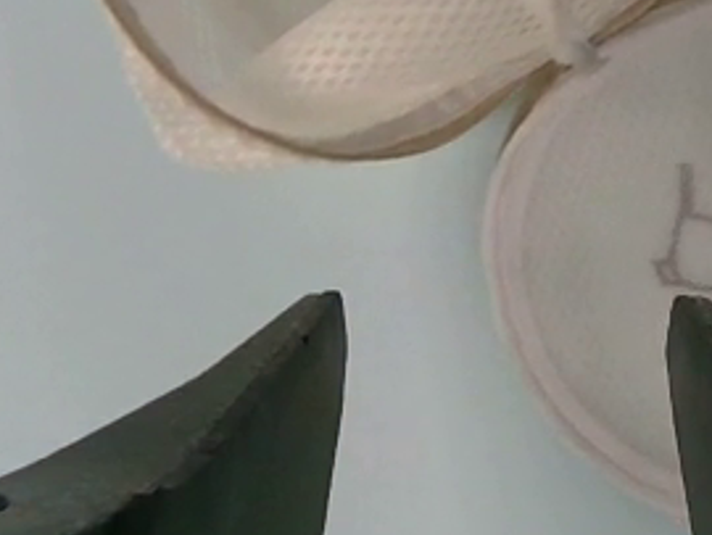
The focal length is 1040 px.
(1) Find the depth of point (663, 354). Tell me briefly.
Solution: Close to 308 mm.
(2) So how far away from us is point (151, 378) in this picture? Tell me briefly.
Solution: I'd say 418 mm.
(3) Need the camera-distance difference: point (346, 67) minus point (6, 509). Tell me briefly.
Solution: 200 mm farther.
